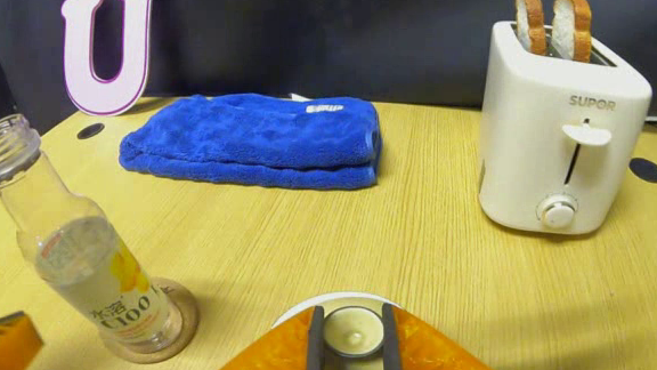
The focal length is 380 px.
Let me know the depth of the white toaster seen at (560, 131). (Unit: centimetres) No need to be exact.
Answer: 22 cm
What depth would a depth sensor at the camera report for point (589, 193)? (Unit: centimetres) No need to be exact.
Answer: 24 cm
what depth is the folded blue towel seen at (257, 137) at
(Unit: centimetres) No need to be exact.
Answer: 44 cm
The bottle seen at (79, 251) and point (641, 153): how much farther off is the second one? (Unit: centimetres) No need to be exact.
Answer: 20 cm
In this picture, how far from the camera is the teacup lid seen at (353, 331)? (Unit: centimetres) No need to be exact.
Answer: 13 cm
